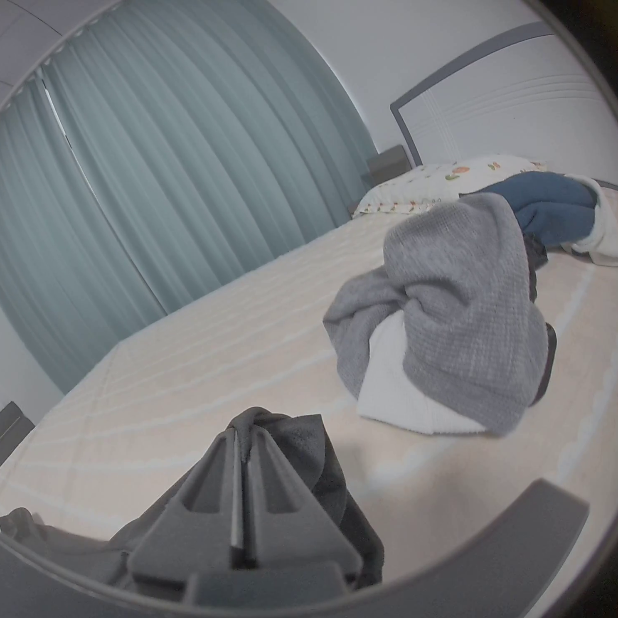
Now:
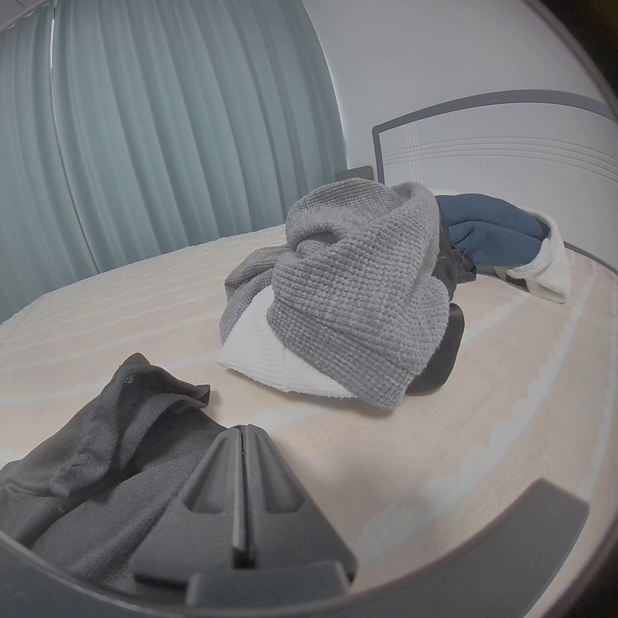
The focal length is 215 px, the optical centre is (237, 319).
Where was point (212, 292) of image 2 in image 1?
[306, 326]
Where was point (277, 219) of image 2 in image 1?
[325, 223]
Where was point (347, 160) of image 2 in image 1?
[375, 145]
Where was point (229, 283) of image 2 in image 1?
[328, 320]
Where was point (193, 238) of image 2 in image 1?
[247, 262]
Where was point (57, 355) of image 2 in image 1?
[168, 414]
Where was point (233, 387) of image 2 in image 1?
[374, 433]
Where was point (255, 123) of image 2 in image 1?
[276, 135]
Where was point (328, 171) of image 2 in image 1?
[359, 159]
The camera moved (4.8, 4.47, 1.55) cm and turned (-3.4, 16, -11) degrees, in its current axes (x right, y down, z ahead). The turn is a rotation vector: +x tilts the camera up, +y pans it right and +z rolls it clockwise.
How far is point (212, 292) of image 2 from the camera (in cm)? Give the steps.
Same point in image 1: (306, 326)
Lens distortion: small
With the camera's turn undone = (306, 326) rotated by (3.4, -16, 11) degrees = (243, 320)
Parallax in x = 243 − 212 = 31 px
Pixels from centre = 243 − 237 = 6 px
Depth = (focal length × move right − pixels from centre × move ahead) ÷ parallax = (215 × 4.8 − 6 × 1.55) ÷ 31 = (1032 − 9.3) ÷ 31 = 1022.7 ÷ 31 = 33.0 cm
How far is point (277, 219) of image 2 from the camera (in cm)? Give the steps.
Same point in image 1: (325, 223)
Lens distortion: too large to triangulate
Estimated depth ≈ 120.6 cm
